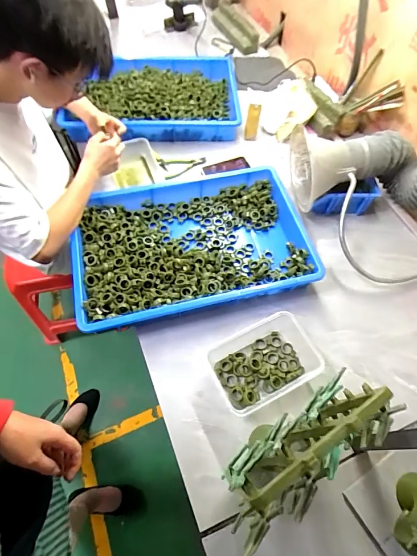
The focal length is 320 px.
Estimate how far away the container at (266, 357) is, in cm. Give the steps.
Endpoints: (219, 387), (308, 337)
Real span ≈ 22.0 cm
Span in pixels = √((308 − 219)² + (387 − 337)²) = 102 px
Depth = focal length × real span / span in pixels = 320 × 22.0 / 102 = 69.0 cm
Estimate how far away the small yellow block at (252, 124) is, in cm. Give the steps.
Endpoints: (255, 103), (248, 140)
Real span ≈ 11.9 cm
Span in pixels = √((255 − 248)² + (140 − 103)²) = 38 px
Depth = focal length × real span / span in pixels = 320 × 11.9 / 38 = 100.2 cm
